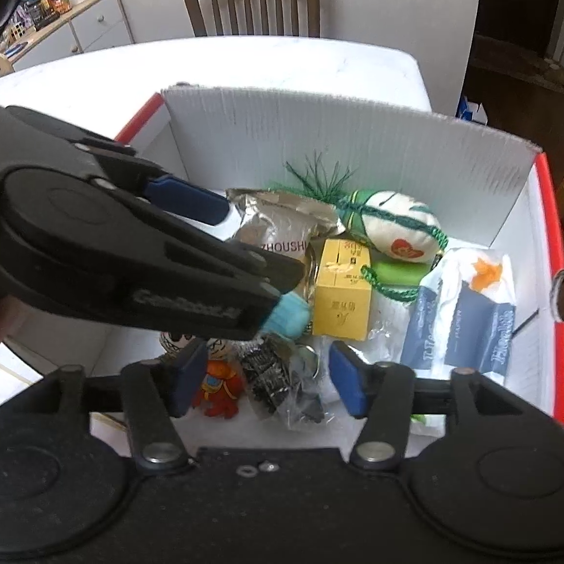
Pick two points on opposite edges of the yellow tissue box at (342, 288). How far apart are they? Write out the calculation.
Actual size ≈ 3.0 cm
Edge pixels: (315, 287), (371, 291)
Size in pixels = √((371 − 315)² + (291 − 287)²) = 56 px
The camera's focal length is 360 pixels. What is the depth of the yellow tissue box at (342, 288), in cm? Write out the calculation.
Depth = focal length × actual size / size in pixels = 360 × 3.0 / 56 = 19.3 cm
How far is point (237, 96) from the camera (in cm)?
23.5
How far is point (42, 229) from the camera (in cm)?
6.9
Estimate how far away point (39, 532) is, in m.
0.032
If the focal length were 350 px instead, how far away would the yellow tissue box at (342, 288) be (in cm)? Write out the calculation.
Depth = focal length × actual size / size in pixels = 350 × 3.0 / 56 = 18.8 cm
